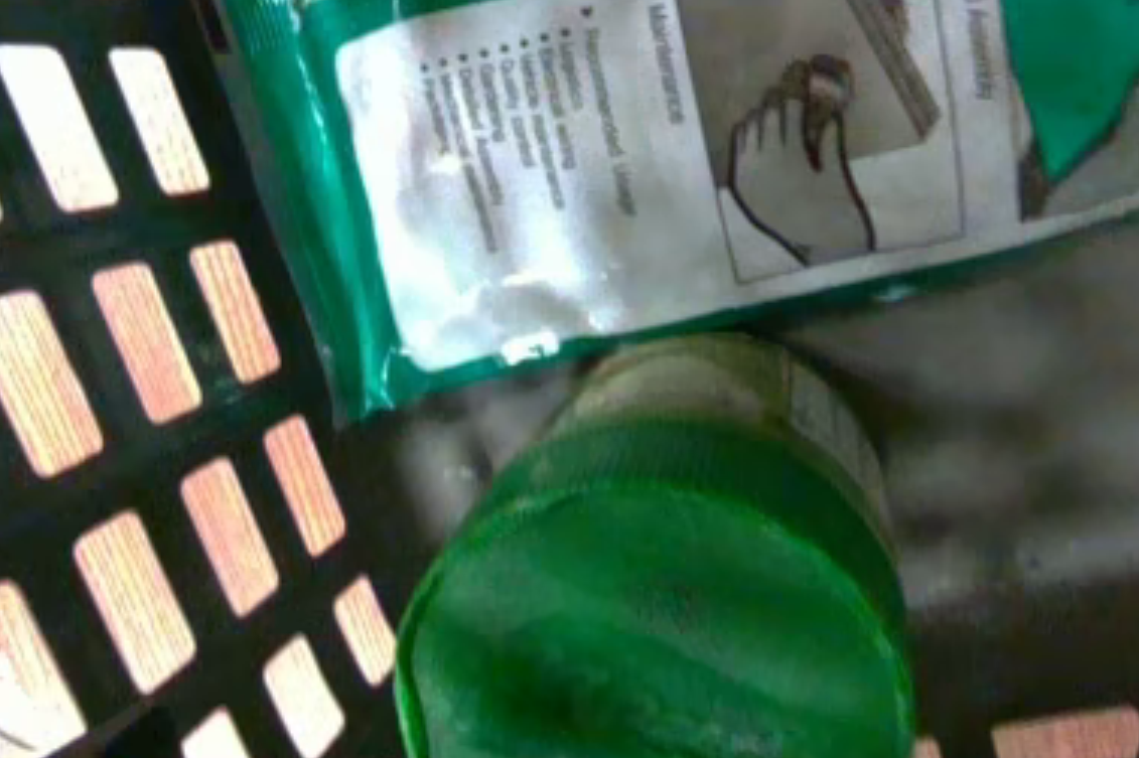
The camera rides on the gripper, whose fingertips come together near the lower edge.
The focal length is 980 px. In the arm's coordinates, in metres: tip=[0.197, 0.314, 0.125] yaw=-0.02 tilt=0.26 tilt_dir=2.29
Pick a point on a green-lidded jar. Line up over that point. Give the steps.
Green-lidded jar: at (654, 687)
Spot straight below the gripper: (669, 631)
Gap right in the image ~ -0.002 m
Gap up in the image ~ -0.008 m
Image right, in the arm's axes = (cos(yaw), sin(yaw)) = (cos(-0.02), sin(-0.02)) = (1.000, -0.020)
Image up, in the arm's axes = (-sin(yaw), cos(yaw)) = (0.020, 1.000)
Move = gap right * image right + gap up * image up = -0.002 * (1.000, -0.020) + (-0.008) * (0.020, 1.000) = (-0.002, -0.008) m
New position = tip + move = (0.197, 0.314) + (-0.002, -0.008) = (0.195, 0.306) m
Length of the move = sqrt((-0.002)**2 + (-0.008)**2) = 0.008 m
Lined up to begin with (within 0.02 m)? 0.008 < 0.02, so yes
